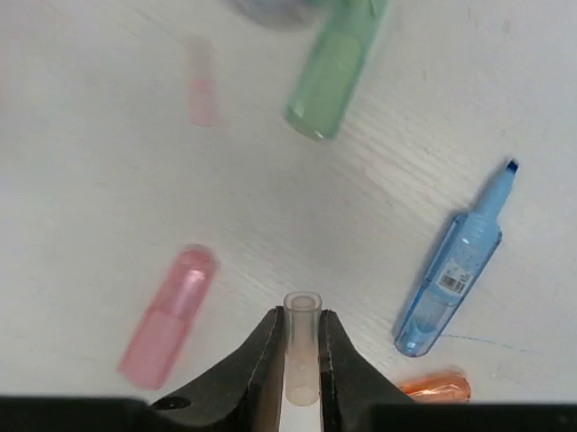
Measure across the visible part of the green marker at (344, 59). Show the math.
Real span ≈ 2.5 cm
Edges: (313, 47), (362, 67)
Span in the image = √((362 - 313)² + (67 - 47)²) = 53 px
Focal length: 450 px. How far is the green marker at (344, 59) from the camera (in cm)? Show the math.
Depth = focal length × real span / span in the image = 450 × 2.5 / 53 = 21.2 cm
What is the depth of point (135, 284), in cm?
25.0
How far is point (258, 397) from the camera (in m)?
0.078
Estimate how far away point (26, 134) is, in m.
0.230
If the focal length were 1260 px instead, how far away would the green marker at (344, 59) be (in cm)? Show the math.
Depth = focal length × real span / span in the image = 1260 × 2.5 / 53 = 59.4 cm
